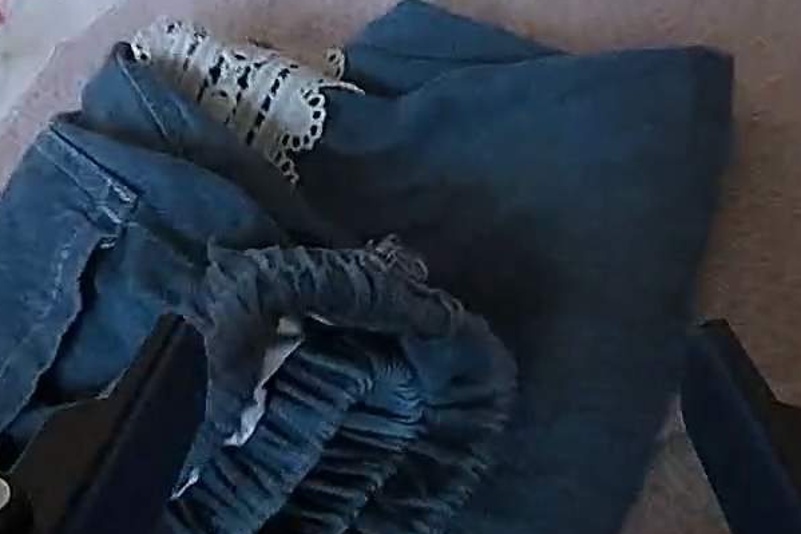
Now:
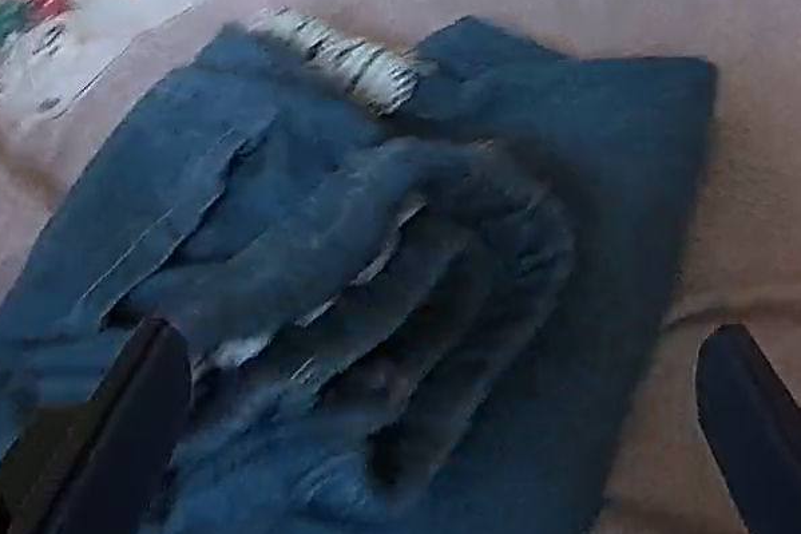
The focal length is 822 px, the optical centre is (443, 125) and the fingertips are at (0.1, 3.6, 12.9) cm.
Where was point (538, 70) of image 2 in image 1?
[494, 76]
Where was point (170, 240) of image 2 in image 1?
[36, 366]
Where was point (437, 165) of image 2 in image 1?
[314, 284]
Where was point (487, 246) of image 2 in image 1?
[391, 394]
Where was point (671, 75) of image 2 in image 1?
[669, 70]
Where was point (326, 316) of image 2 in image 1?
[190, 495]
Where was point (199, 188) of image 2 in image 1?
[62, 296]
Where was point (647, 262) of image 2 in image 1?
[642, 359]
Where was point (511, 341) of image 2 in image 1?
[432, 516]
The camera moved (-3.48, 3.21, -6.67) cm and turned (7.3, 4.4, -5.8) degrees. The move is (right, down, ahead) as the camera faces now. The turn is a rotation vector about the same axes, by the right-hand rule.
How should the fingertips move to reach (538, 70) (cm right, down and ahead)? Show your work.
Match in image 1: (494, 76)
Lens distortion: small
Without the rotation = (494, 76) rotated by (-7.3, -4.4, 5.8) degrees = (430, 183)
Shift in y = 183 - 70 = 113 px
Pixels from centre = 183 - 125 = 58 px
Depth = (focal length * move down - pixels from centre * move ahead) / shift = (822 * 3.21 - 58 * (-6.67)) / 113 = (2638.62 - (-386.86)) / 113 = 3025.48 / 113 = 26.8 cm
Right of the camera = (x - centre x) * depth / focal length = (538 - 443) * 26.8 / 822 = 3.1 cm
Down from the camera = (y - centre y) * depth / focal length = (70 - 125) * 26.8 / 822 = -1.8 cm
Offset = (right, down, depth) - fingertips = (3.1, -1.8, 26.8) - (0.1, 3.6, 12.9) = (3.0, -5.4, 13.9) cm
Between the fingers? no
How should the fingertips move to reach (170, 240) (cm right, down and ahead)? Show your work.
Match in image 1: (36, 366)
Lens distortion: too large to triangulate
Depth: about 21.1 cm
Right of the camera: about -7.3 cm
Down from the camera: about 3.1 cm
Offset = (right, down, depth) - fingertips = (-7.3, 3.1, 21.1) - (0.1, 3.6, 12.9) = (-7.4, -0.5, 8.2) cm
Between the fingers? no
